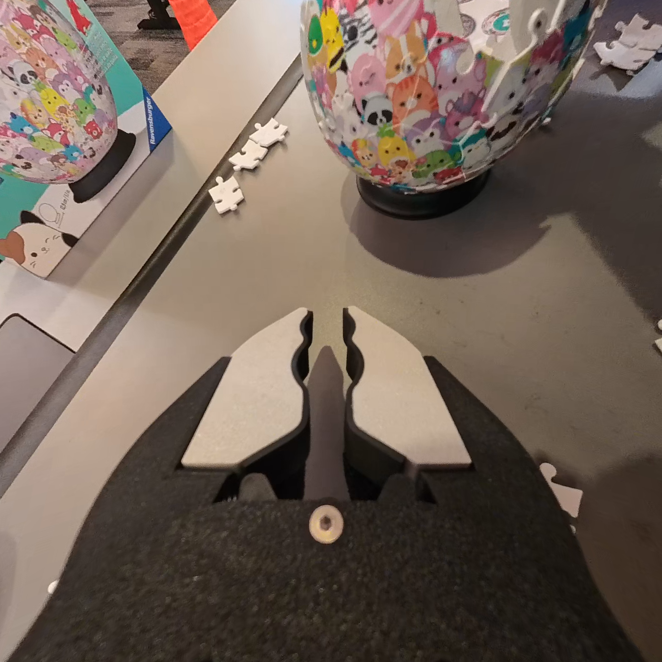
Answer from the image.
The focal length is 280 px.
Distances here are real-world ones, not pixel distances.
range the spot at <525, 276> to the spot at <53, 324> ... 33.6 centimetres
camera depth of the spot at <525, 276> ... 15.7 centimetres
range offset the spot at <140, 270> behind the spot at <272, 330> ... 11.4 centimetres
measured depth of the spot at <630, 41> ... 19.8 centimetres
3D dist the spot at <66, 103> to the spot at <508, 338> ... 35.3 centimetres
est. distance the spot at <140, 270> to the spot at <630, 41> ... 39.8 centimetres
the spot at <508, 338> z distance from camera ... 14.7 centimetres
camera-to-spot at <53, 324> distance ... 22.0 centimetres
